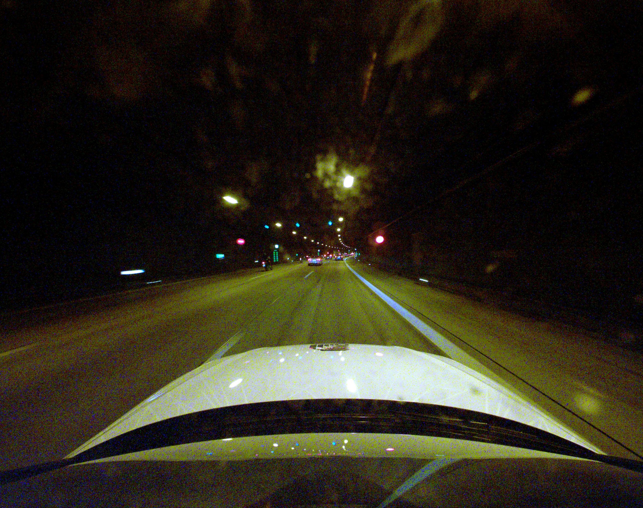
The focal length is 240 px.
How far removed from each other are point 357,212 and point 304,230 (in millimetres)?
13435

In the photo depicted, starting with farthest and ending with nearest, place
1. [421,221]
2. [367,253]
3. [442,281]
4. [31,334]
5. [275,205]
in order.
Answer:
[367,253] > [275,205] > [421,221] > [442,281] > [31,334]

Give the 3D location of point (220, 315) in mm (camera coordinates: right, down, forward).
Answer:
(-2644, 1565, 6034)

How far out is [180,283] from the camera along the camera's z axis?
1318 centimetres

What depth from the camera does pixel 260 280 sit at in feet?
47.2

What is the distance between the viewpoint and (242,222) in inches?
991

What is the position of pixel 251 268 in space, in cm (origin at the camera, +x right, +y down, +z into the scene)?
(-818, 176, 2653)

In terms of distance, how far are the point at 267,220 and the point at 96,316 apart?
19.5 meters

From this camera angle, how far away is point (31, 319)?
586 cm

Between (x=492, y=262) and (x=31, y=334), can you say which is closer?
(x=31, y=334)

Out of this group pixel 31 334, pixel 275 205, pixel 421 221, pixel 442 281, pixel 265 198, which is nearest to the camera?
pixel 31 334

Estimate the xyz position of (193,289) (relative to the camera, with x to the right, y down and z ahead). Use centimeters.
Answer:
(-588, 162, 1071)

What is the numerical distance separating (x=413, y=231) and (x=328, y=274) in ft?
21.8

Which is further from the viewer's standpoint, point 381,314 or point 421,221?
point 421,221

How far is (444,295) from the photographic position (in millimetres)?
8668

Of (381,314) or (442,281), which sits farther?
(442,281)

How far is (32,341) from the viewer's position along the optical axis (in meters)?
4.36

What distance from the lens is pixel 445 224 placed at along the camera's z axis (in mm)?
11547

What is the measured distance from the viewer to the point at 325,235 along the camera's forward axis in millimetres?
45658

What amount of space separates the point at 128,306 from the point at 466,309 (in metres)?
9.85

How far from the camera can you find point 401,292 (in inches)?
375

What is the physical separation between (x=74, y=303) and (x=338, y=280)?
10.7m

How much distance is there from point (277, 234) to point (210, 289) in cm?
2861
